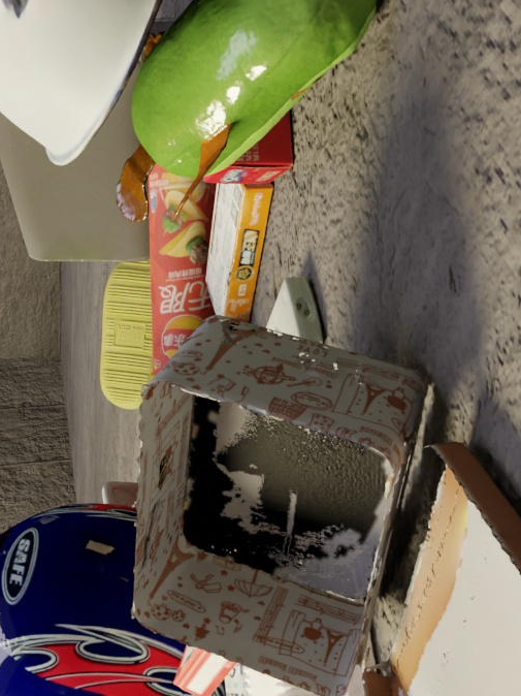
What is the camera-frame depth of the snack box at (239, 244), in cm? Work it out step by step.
Opposite edges: (245, 185), (223, 315)
Actual size parallel to the image plane ≈ 11.1 cm
Size in the image = √((245 − 223)² + (315 − 185)²) = 132 px
Focal length ≈ 950 px
Distance = focal length × actual size / size in the image = 950 × 11.1 / 132 = 79.9 cm
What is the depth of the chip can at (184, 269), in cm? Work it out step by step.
Opposite edges: (158, 166), (158, 371)
Actual size parallel to the image plane ≈ 19.4 cm
Size in the image = 371 − 166 = 205 px
Distance = focal length × actual size / size in the image = 950 × 19.4 / 205 = 89.9 cm
